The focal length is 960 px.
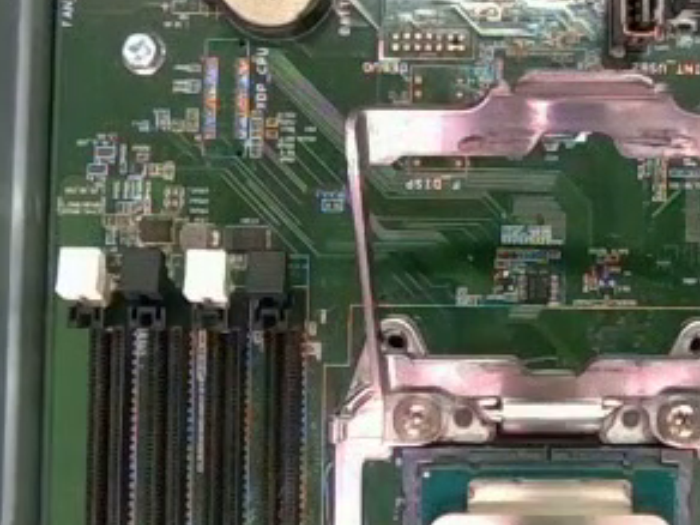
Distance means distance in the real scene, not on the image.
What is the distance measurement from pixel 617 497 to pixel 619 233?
0.152 ft

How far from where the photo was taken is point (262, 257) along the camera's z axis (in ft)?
0.522

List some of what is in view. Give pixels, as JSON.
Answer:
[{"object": "cpu cover", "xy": [566, 125]}]

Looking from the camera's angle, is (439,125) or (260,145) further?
(260,145)

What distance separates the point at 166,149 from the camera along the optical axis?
17.9 centimetres

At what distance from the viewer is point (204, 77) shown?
0.178 m

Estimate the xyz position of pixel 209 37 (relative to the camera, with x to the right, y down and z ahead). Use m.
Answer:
(-0.025, -0.041, 0.178)

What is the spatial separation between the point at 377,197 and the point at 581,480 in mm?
62

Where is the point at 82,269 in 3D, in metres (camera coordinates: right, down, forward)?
(-0.042, 0.001, 0.162)

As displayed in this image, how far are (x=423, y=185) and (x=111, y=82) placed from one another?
6.0 cm

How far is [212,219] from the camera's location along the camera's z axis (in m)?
0.178

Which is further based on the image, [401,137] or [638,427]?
[638,427]

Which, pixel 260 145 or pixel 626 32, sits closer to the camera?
pixel 626 32

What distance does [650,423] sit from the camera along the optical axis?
16.2cm

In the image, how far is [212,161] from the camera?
17.8 centimetres

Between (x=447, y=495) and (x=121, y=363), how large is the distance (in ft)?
0.202

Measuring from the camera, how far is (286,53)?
0.578ft

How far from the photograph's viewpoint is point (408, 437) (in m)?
0.167
